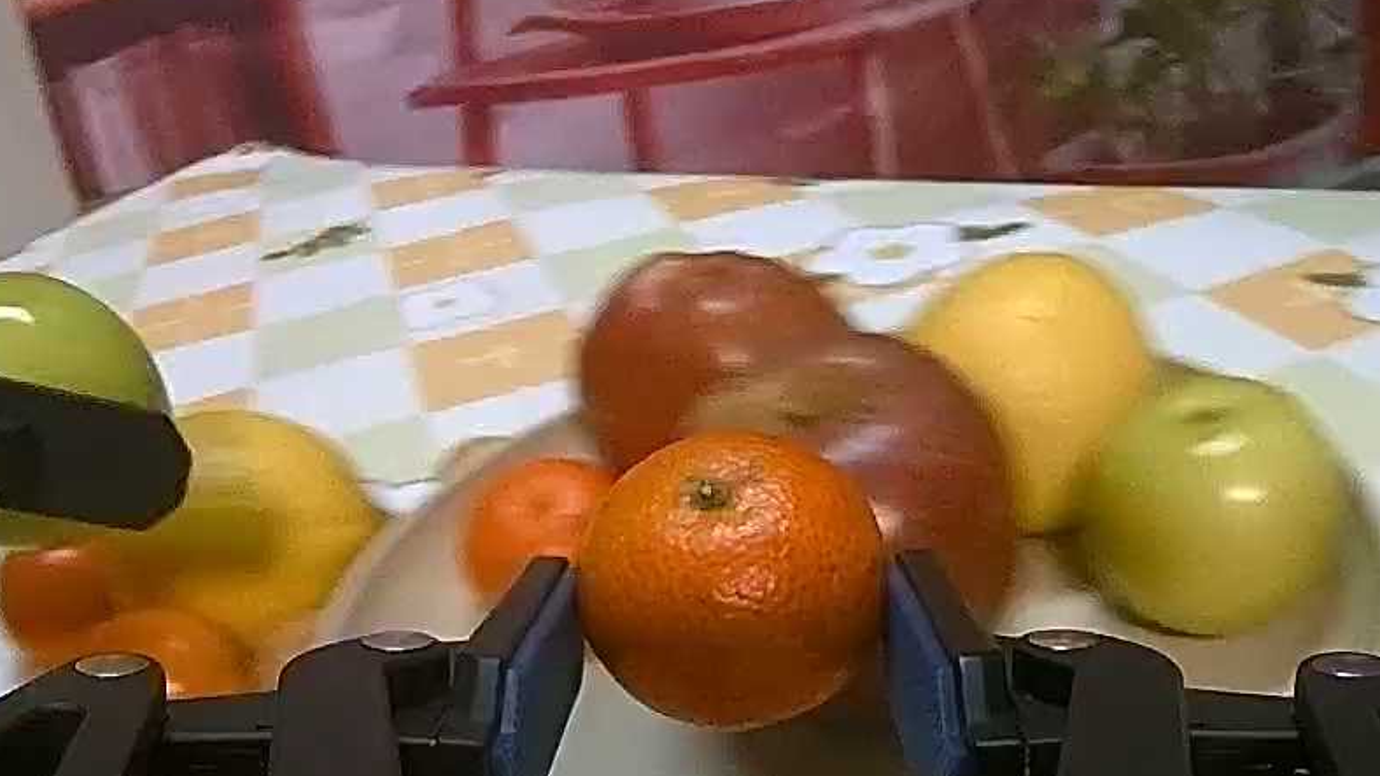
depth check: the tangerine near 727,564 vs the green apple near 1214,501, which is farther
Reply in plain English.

The green apple, it's more distant.

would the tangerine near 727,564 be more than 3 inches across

No

